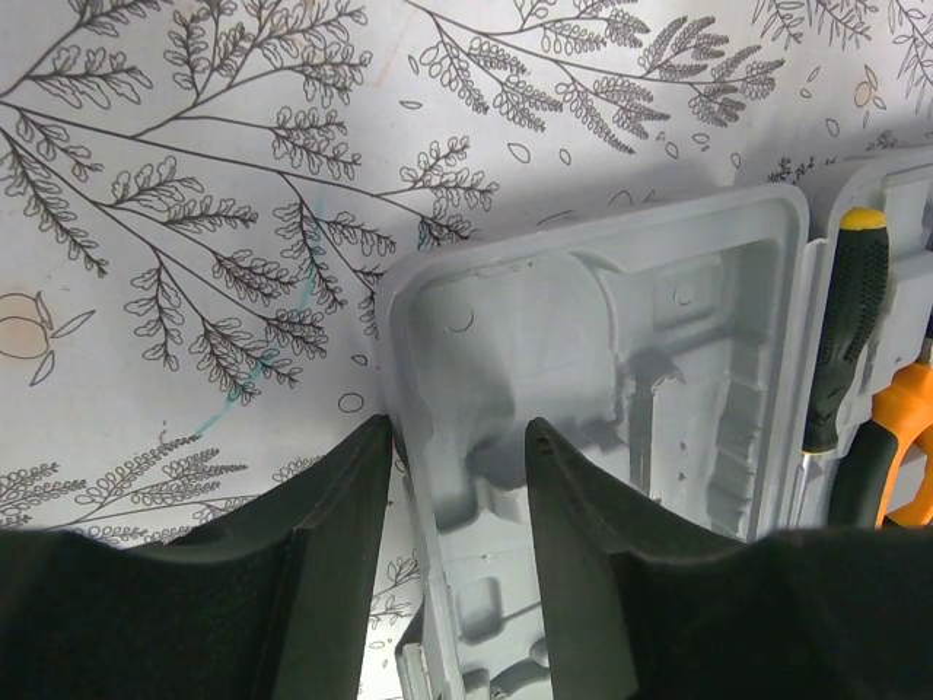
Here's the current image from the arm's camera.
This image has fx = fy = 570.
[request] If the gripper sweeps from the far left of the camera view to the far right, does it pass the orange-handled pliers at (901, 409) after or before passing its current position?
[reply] after
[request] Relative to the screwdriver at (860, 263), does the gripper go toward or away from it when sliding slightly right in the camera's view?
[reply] toward
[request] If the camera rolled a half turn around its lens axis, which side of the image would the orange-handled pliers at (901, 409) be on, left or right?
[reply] left
